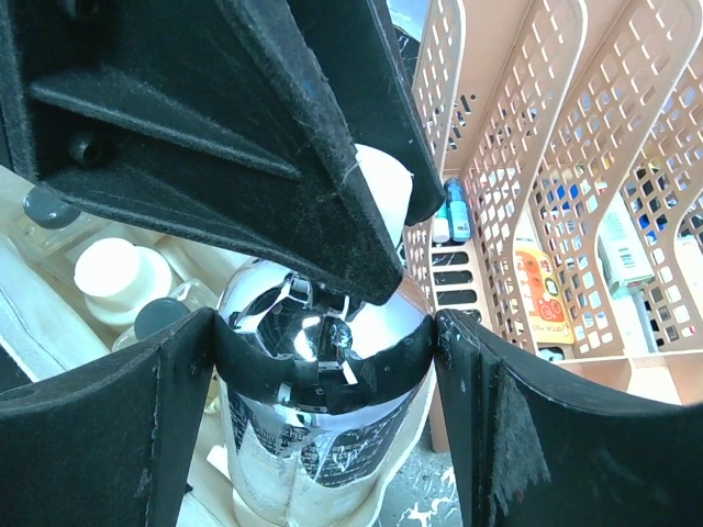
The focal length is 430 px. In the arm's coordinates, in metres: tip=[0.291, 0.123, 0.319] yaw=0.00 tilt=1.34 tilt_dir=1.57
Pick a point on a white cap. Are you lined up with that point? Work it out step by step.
White cap: pixel (121, 277)
Where the gripper would land if lowered vertically: (328, 316)
Offset right in the image ≈ -0.155 m
Offset up in the image ≈ 0.085 m
Image right, in the arm's axes = (cos(yaw), sin(yaw)) = (cos(0.00), sin(0.00)) = (1.000, 0.000)
Image up, in the arm's axes = (-sin(yaw), cos(yaw)) = (0.000, 1.000)
Move = offset right * image right + offset up * image up = -0.155 * (1.000, 0.000) + 0.085 * (0.000, 1.000) = (-0.155, 0.085) m
Target = tip + move = (0.291, 0.123) + (-0.155, 0.085) = (0.136, 0.208) m
Distance to move = sqrt((-0.155)^2 + 0.085^2) = 0.177 m
Lined up (within 0.02 m)? 0.177 >= 0.02, so no
